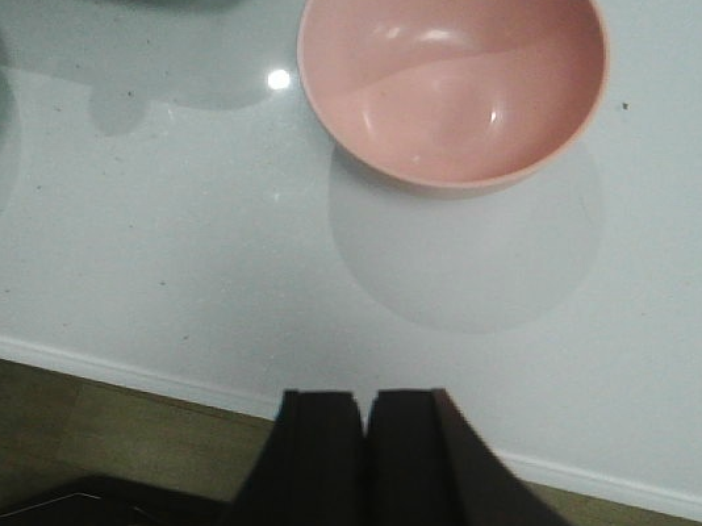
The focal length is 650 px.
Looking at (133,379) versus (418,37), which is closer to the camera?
(133,379)

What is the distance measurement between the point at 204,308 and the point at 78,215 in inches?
3.17

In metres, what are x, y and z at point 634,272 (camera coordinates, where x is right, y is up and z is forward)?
(0.135, -0.005, 0.310)

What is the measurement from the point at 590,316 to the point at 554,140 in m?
0.084

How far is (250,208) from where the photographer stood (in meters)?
0.324

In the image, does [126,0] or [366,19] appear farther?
[126,0]

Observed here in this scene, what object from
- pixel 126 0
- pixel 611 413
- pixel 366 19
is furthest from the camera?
pixel 126 0

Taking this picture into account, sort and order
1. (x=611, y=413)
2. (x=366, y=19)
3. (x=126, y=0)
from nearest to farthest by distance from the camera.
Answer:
(x=611, y=413) < (x=366, y=19) < (x=126, y=0)

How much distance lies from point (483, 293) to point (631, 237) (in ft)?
0.256

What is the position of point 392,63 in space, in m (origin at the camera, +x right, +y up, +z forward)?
(0.021, 0.099, 0.324)

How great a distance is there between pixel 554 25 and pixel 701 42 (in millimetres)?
96

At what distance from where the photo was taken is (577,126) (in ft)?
0.892

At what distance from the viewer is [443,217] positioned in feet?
1.054

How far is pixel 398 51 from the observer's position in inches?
12.72

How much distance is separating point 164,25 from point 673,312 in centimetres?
29.9

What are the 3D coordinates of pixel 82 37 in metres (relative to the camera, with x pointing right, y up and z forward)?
(-0.145, 0.122, 0.353)

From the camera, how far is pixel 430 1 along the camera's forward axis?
31.2 centimetres

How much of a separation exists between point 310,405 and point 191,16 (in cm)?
31.1

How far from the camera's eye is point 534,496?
0.261ft

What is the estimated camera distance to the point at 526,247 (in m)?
0.315

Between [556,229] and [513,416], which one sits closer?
[513,416]

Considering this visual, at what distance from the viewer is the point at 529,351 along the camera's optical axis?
0.300 meters

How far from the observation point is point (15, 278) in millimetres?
313
